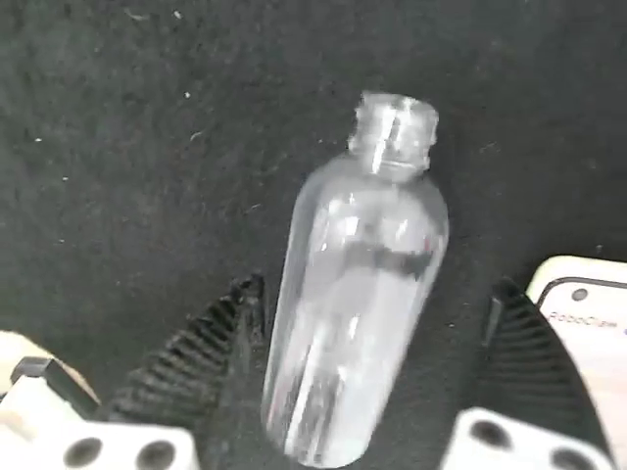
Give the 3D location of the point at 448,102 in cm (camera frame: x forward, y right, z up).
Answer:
(12.5, 3.9, 3.6)

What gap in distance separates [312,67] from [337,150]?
0.081ft

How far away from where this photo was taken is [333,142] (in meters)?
0.13

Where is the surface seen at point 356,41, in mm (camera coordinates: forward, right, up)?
(119, 13, 50)

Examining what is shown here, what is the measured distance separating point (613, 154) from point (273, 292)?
11.4 centimetres

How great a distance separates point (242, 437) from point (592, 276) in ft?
0.51

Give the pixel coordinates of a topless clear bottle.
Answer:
(359, 284)

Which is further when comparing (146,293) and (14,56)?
(146,293)

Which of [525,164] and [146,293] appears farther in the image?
[146,293]

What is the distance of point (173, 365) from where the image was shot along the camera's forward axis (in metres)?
0.10

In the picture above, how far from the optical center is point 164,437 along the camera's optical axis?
0.249 feet

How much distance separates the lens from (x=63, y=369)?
18.4 centimetres

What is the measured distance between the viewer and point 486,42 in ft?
0.38

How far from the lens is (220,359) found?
9.8 cm

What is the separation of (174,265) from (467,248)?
3.93 inches

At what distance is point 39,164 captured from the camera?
142mm

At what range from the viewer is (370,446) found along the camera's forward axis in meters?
0.20

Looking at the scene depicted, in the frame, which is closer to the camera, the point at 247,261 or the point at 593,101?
the point at 593,101
